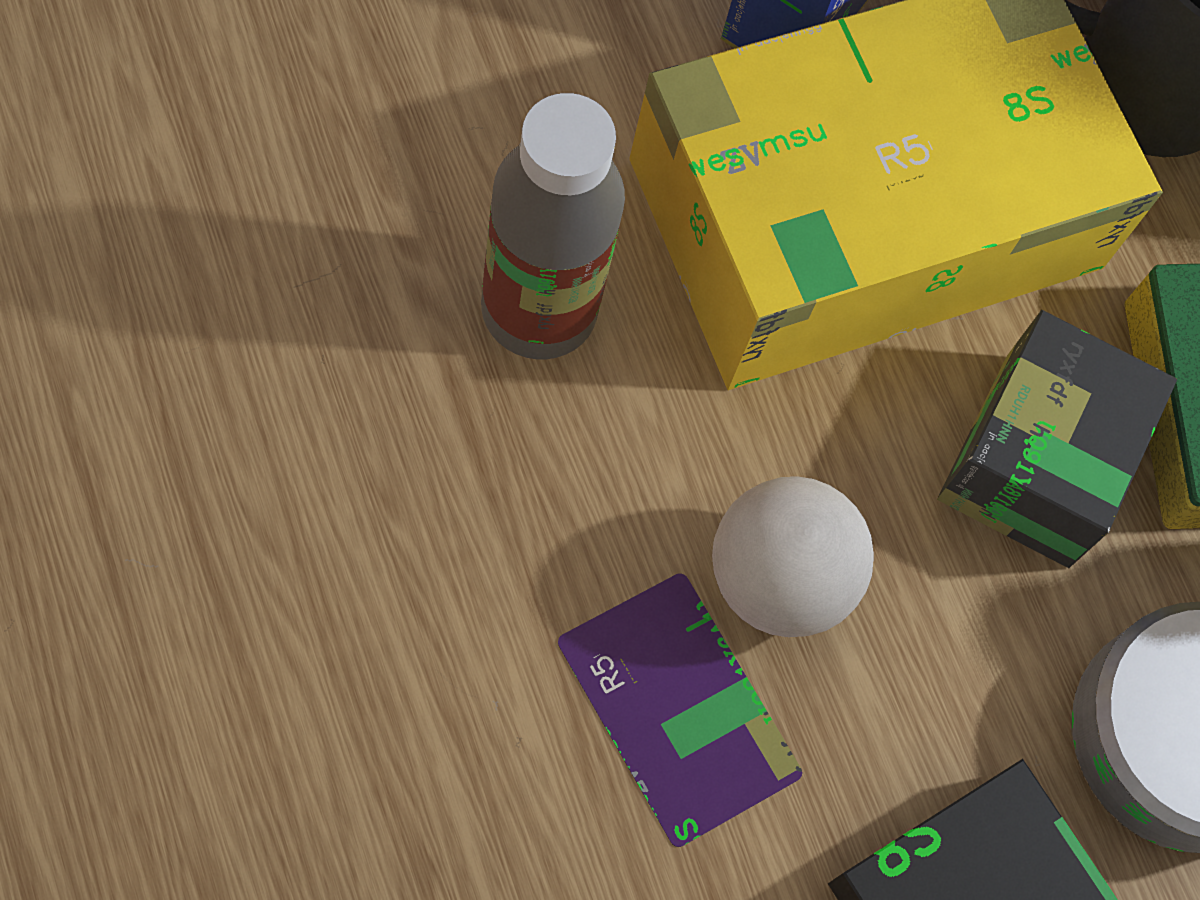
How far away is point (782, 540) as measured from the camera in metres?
0.679

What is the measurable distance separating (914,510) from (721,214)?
0.136 m

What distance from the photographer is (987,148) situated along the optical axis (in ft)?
2.384

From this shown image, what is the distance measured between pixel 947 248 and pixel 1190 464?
4.76 inches

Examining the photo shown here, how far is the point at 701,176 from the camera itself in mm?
711

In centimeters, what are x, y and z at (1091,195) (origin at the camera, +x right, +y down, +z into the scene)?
(17.8, -9.2, 72.4)

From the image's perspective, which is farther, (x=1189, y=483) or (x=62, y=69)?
(x=62, y=69)

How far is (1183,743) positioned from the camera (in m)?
0.689

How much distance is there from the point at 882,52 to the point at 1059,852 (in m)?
0.294

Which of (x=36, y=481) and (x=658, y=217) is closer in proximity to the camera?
(x=36, y=481)

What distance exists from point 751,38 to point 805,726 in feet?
0.902

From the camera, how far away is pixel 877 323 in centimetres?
74.7

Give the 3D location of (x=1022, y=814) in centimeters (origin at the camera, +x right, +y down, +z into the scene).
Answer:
(14.5, 12.5, 68.4)

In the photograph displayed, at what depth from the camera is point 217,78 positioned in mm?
780

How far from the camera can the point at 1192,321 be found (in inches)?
29.44

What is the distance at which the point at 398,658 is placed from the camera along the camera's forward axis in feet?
2.323

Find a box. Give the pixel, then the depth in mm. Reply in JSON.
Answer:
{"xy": [1058, 440], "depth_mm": 713}

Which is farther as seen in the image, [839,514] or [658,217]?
[658,217]
